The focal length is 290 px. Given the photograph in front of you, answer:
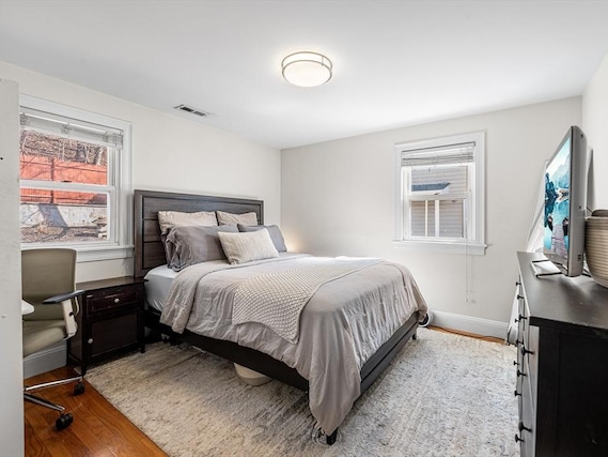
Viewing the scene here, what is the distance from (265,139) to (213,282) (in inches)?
102

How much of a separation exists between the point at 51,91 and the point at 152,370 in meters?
2.49

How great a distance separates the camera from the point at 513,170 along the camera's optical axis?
9.48 feet

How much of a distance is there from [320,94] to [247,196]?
2026 millimetres

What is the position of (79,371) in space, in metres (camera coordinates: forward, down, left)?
(2.45, 1.17, 1.82)

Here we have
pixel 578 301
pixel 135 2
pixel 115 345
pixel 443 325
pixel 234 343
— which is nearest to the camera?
pixel 578 301

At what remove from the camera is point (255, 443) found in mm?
1648

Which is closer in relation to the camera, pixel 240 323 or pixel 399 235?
pixel 240 323

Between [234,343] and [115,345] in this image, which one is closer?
[234,343]

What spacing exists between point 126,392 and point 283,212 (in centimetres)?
318

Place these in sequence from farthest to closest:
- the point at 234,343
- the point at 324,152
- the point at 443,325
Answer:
the point at 324,152 → the point at 443,325 → the point at 234,343

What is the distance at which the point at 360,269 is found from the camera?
2.49 metres

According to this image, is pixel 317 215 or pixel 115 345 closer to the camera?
pixel 115 345

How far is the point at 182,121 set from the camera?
3.45 m

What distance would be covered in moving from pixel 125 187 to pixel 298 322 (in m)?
2.40

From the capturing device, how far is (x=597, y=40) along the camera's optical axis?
1.78m

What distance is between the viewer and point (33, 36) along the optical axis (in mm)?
1981

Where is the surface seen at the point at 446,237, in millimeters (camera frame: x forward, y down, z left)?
(3367, 102, -1700)

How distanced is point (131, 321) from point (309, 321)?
6.20ft

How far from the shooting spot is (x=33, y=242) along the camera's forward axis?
8.25 ft

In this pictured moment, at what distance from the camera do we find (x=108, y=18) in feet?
5.79

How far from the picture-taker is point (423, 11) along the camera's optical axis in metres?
1.60

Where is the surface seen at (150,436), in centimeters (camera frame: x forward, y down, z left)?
(173, 121, 89)
